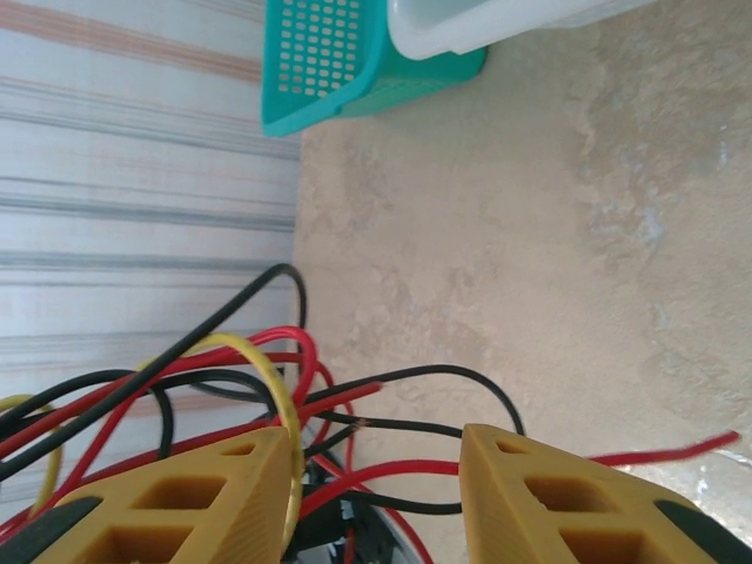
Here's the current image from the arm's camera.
1. fingertips to the white basket located at (x=427, y=28), forward component along the tool axis only?
Approx. 18.7 centimetres.
2. What is the two-direction offset between the gripper axis and the white basket located at (x=427, y=28)?
Move 2.3 centimetres right and 8.1 centimetres up.
